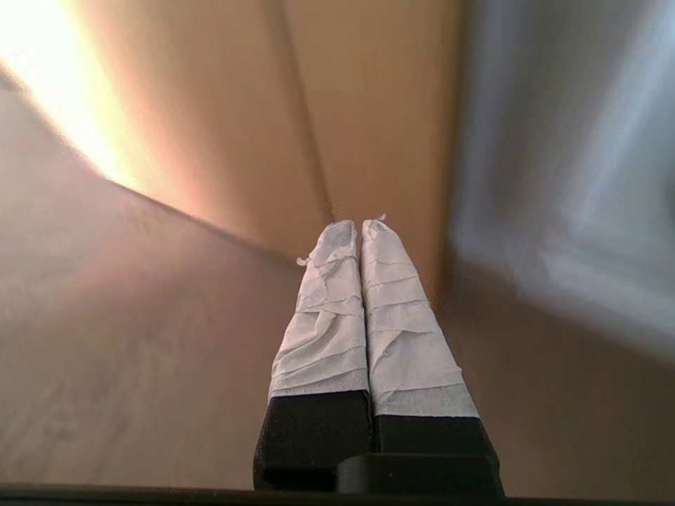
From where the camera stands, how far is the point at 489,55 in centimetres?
46.7

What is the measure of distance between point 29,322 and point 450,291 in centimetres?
83.1

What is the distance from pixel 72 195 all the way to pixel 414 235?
2.938 ft

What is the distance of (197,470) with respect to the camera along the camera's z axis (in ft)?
2.276

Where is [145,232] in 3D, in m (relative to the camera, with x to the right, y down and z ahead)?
(-0.420, -0.046, 0.974)

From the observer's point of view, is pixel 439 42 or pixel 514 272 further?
pixel 514 272

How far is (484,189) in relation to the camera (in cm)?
63.4

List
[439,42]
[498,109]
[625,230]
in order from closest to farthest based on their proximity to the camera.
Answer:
[439,42], [498,109], [625,230]

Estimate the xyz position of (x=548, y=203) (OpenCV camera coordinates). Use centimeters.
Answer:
(26.5, -6.2, 59.3)

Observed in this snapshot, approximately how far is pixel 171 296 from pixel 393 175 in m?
0.551

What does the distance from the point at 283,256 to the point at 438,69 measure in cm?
56.0

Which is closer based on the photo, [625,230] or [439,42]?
[439,42]

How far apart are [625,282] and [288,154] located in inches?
20.50

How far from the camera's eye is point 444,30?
354 millimetres

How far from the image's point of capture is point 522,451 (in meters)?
0.645

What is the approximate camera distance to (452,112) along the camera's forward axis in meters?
0.418

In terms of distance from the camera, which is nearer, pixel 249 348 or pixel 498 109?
pixel 498 109

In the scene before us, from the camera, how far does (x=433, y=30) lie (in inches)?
14.13

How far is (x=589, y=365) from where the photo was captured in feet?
2.269

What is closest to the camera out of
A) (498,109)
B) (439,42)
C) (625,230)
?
(439,42)

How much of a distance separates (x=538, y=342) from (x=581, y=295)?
99mm

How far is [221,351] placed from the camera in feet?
2.604

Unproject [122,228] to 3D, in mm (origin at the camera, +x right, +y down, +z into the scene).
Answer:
(-479, -54, 990)
